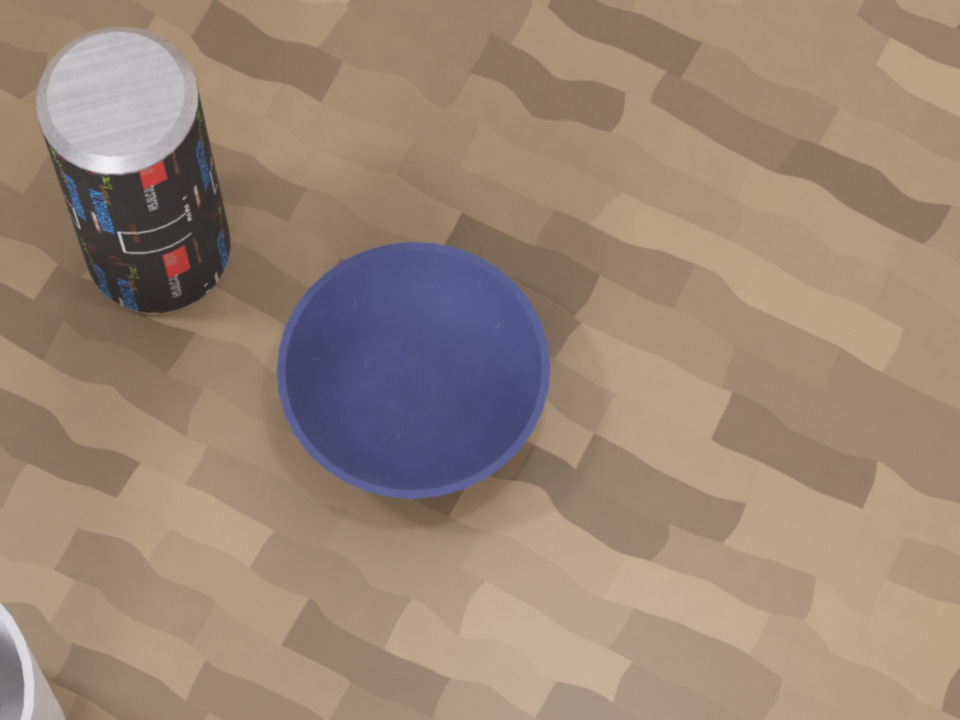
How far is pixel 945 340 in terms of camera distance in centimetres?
118.5

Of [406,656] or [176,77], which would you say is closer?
[176,77]

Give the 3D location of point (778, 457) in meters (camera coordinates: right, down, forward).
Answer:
(0.106, 0.035, 1.171)

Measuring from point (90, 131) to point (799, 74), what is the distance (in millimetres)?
290

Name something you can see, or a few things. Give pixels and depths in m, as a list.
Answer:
- can (135, 167): 1.071 m

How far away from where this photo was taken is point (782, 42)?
1.228 m

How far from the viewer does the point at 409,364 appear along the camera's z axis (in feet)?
3.873

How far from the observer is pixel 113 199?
1.091 m

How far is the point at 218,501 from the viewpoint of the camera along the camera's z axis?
3.832ft

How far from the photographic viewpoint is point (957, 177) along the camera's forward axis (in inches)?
47.54

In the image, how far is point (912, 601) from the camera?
115.1 centimetres

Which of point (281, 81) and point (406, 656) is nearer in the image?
point (406, 656)

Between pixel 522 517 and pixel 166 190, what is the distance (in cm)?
17.8

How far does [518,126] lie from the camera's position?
1217 mm

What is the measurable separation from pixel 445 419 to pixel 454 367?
0.065ft

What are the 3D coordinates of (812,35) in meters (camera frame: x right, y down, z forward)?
(0.124, -0.121, 1.228)

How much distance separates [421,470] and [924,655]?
0.613 ft

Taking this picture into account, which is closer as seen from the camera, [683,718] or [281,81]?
[683,718]
